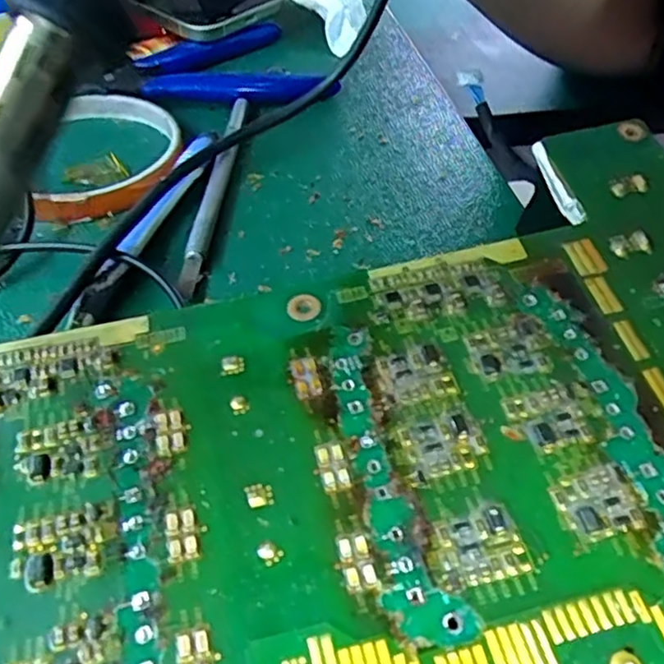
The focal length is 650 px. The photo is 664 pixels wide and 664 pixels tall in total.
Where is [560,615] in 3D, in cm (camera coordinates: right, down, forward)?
(3.7, 4.6, 10.4)

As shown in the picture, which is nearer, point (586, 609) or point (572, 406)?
point (586, 609)

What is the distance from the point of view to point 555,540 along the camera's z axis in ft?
0.365

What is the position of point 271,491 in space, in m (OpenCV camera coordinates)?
(-0.011, 0.029, 0.118)

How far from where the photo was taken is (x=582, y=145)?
0.172 metres

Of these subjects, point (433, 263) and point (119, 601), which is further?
point (433, 263)

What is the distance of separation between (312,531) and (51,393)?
2.39 inches

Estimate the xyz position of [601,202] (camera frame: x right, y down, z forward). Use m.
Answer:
(0.067, -0.032, 0.160)

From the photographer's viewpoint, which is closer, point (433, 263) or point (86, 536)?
point (86, 536)

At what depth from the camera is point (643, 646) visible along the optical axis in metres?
0.101

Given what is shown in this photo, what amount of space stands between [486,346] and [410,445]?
0.029 m

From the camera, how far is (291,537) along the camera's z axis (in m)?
0.113

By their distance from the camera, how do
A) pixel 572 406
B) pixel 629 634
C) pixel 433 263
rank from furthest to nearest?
pixel 433 263
pixel 572 406
pixel 629 634

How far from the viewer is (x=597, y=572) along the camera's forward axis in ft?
0.354

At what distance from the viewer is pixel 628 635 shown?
0.333ft

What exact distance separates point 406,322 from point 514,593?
0.193 ft

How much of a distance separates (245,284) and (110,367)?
3.95 inches

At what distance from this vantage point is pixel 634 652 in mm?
100

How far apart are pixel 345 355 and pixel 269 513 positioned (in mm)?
37

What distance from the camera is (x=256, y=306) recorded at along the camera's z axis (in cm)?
14.6

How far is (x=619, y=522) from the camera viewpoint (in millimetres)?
113

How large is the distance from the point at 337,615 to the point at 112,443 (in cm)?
5.3

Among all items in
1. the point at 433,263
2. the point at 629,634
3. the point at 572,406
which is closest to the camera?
the point at 629,634
